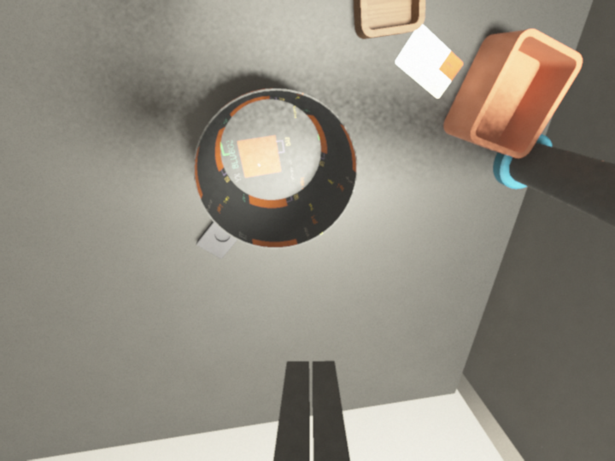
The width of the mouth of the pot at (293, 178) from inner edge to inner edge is 17.4 cm.
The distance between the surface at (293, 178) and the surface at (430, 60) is 24.5 cm.
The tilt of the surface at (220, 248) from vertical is 90°.
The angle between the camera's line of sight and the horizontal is 61°.
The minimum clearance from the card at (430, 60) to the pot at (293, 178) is 12.9 cm.
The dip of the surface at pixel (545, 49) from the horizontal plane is 89°.
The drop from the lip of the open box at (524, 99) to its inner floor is 5.7 cm.
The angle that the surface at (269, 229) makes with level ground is 84°.
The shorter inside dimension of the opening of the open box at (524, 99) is 9.0 cm.
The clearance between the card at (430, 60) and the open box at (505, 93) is 1.3 cm.
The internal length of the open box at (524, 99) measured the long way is 12.1 cm.
